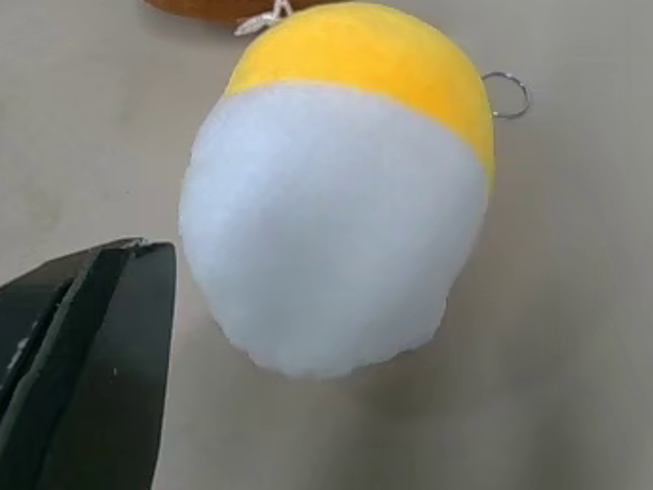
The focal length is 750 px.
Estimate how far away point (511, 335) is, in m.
0.158
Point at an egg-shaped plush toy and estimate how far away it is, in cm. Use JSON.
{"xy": [336, 187], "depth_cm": 13.1}
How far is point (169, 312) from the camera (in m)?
0.100
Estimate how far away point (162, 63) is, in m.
0.215
